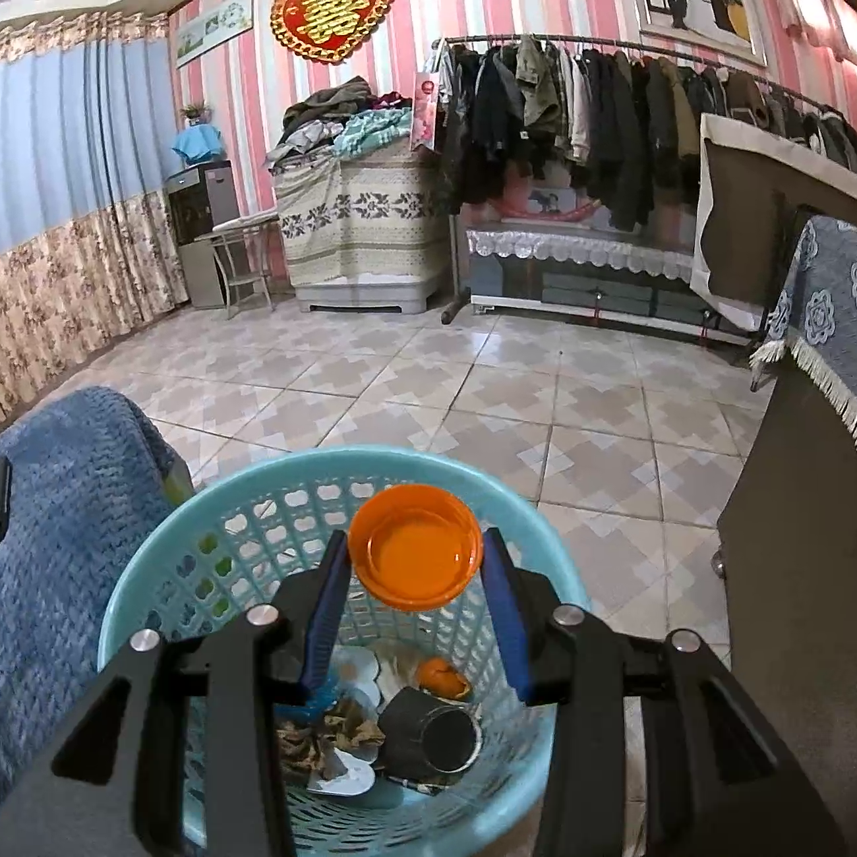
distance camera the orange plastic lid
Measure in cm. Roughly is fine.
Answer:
12
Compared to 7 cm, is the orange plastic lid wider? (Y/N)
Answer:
N
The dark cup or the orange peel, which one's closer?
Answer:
dark cup
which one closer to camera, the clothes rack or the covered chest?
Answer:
clothes rack
